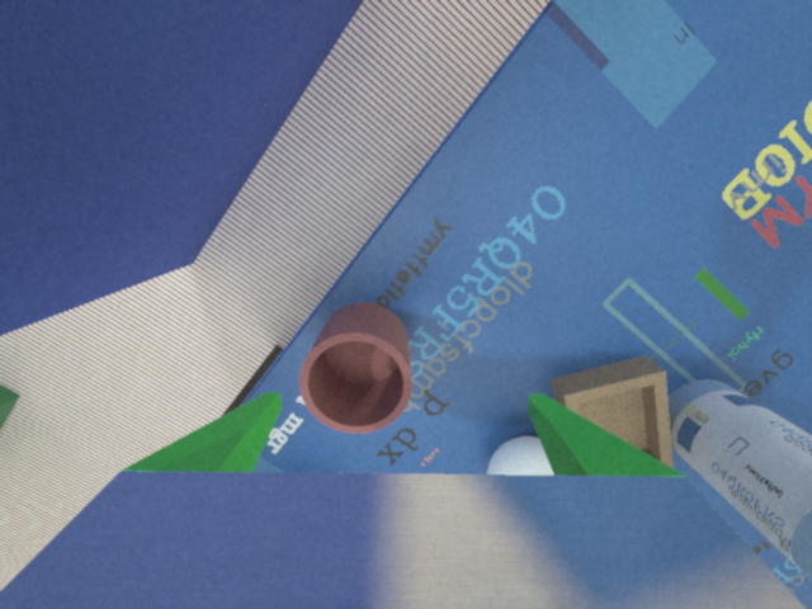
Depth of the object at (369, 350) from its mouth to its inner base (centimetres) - 4.6 centimeters
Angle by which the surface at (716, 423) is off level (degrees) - 90°
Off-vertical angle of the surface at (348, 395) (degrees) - 1°
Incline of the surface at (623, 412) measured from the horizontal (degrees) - 0°
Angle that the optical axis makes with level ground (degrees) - 73°
